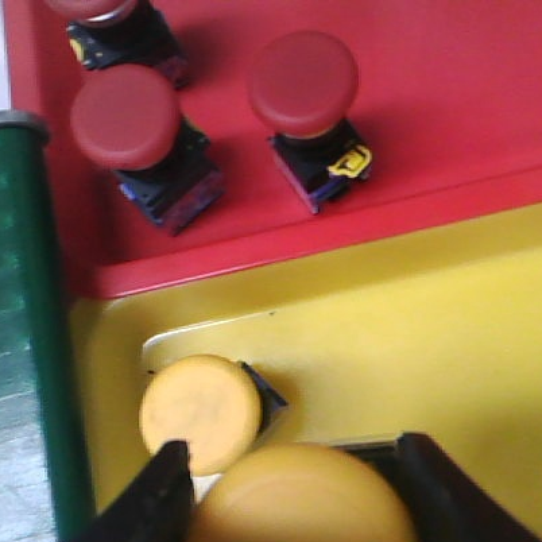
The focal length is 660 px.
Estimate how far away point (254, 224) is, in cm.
29.5
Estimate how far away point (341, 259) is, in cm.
26.9
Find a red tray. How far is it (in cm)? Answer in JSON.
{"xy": [495, 107], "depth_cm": 29.9}
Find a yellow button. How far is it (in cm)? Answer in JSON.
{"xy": [202, 401], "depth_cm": 20.9}
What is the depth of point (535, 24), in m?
0.31
